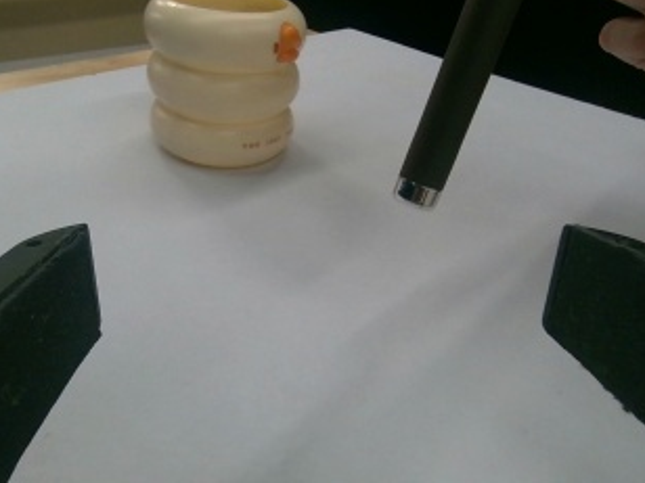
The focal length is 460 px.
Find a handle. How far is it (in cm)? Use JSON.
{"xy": [455, 88], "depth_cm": 17.3}
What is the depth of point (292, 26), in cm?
27.0
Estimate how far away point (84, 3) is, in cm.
140.3
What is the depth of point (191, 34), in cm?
25.9
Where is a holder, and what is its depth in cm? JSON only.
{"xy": [223, 76], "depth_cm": 27.4}
